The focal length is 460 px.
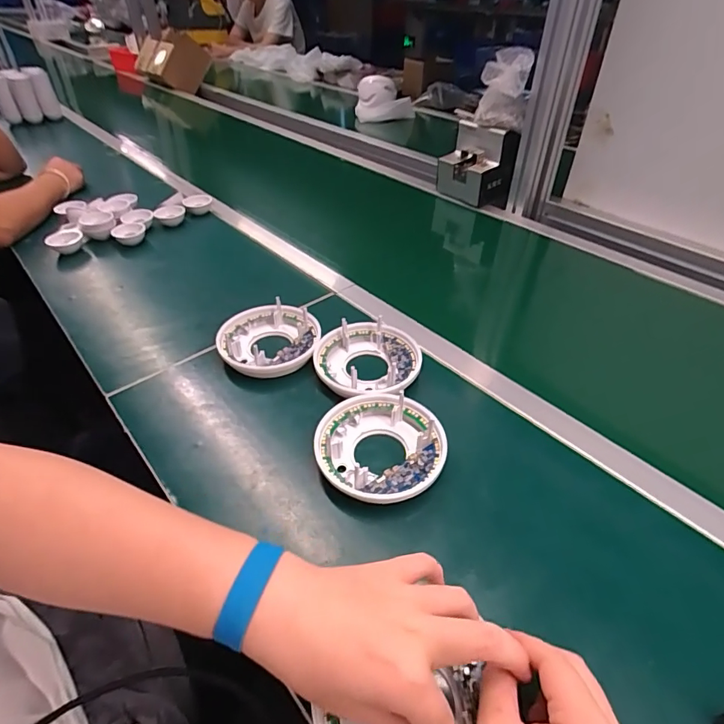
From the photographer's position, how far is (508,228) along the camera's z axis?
0.940 m

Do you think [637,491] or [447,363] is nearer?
[637,491]

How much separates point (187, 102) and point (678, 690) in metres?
1.872

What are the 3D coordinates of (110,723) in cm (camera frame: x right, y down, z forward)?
(-21.4, 30.9, 39.8)

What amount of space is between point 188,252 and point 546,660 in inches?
30.46

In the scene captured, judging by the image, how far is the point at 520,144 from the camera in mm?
861

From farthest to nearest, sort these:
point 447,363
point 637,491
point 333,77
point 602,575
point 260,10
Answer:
point 260,10 > point 333,77 > point 447,363 > point 637,491 > point 602,575

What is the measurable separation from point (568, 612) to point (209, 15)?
2555 mm

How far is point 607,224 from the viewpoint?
90.8 cm

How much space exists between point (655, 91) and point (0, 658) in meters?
1.155

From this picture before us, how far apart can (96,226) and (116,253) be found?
74 millimetres

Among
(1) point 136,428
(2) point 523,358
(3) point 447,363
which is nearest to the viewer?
(1) point 136,428

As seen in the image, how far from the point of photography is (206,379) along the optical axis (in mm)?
571

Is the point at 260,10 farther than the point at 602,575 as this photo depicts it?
Yes

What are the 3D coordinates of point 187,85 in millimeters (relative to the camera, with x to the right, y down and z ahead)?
(-637, -1011, 1660)

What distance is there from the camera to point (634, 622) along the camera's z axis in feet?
1.192

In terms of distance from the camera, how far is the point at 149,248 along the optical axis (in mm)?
817

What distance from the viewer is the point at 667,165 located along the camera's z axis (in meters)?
0.814

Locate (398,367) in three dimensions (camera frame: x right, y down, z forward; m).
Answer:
(0.045, 0.007, 0.561)

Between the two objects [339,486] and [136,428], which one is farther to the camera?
[136,428]

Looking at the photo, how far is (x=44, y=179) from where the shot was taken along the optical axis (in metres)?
0.938

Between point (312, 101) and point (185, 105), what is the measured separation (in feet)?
1.640

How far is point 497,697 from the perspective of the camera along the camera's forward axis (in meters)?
0.280
